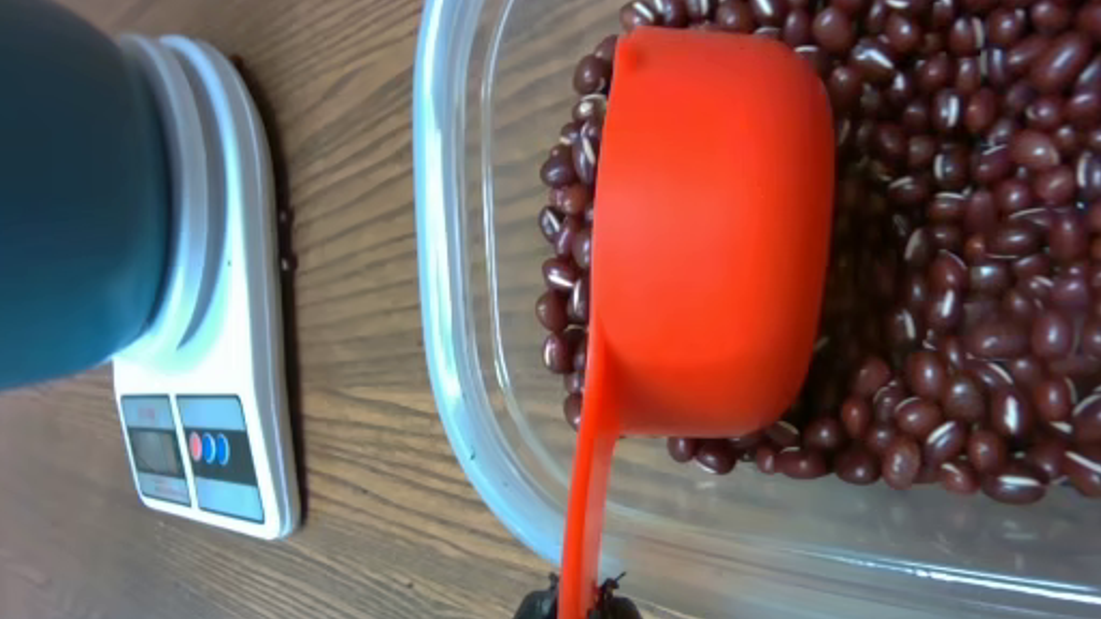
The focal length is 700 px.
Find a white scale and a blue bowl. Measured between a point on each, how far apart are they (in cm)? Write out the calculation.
White scale: at (198, 370), depth ~ 30.2 cm
Blue bowl: at (39, 160), depth ~ 22.1 cm
Gap in the image plane ~ 6.7 cm
Depth gap = 30.2 - 22.1 = 8.1 cm
Distance = sqrt(gap in the image plane**2 + depth gap**2) = sqrt(6.7**2 + 8.1**2) = 10.5 cm
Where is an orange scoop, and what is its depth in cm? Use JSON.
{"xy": [715, 164], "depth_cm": 9.2}
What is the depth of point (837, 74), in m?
0.116
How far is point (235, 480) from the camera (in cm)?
29.7
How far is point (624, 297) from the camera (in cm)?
9.3
